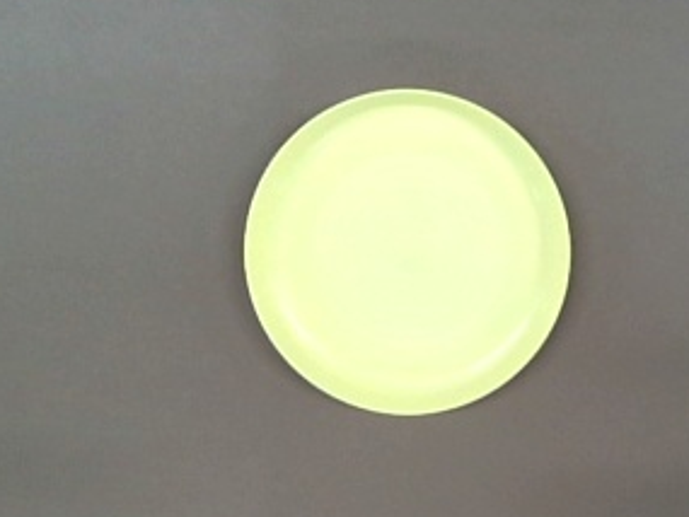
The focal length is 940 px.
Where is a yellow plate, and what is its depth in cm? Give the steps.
Pixel: (404, 254)
Endpoints: (293, 137), (522, 366)
Apparent size = sqrt((522 - 293)^2 + (366 - 137)^2) = 324 px
Actual size ≈ 18.4 cm
Distance from the camera = focal length * actual size / apparent size = 940 * 18.4 / 324 = 53.4 cm
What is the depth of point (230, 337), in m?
0.558
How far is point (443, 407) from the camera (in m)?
0.555
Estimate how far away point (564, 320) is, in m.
0.551
